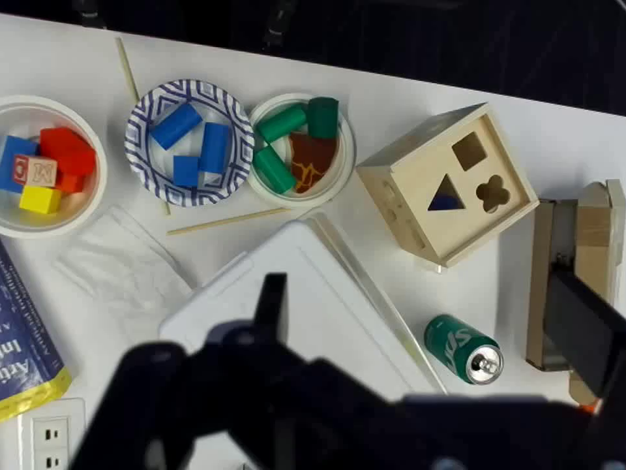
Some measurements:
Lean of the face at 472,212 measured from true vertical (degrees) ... 85 deg
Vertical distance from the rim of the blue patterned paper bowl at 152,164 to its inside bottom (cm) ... 3 centimetres
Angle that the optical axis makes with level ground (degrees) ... 77 deg
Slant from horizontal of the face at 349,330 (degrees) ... 3 deg
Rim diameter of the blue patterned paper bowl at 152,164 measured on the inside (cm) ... 14 centimetres
